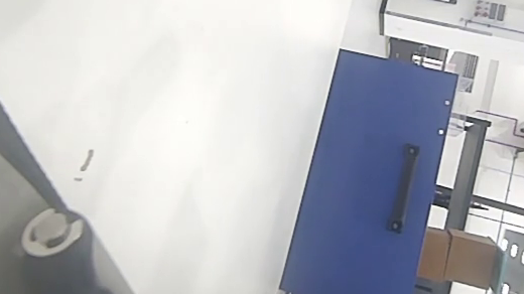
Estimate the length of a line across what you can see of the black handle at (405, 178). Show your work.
Real span ≈ 14.0 cm
Edge pixels: (394, 232), (413, 144)
Span in the image = √((413 - 394)² + (232 - 144)²) = 90 px
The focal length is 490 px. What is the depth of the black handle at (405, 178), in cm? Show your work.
Distance from the camera = focal length · real span / span in the image = 490 · 14.0 / 90 = 76.2 cm
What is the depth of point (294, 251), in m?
0.763
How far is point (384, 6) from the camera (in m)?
6.987
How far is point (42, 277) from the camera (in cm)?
7.4
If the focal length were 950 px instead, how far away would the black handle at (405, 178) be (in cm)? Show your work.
Distance from the camera = focal length · real span / span in the image = 950 · 14.0 / 90 = 147.8 cm
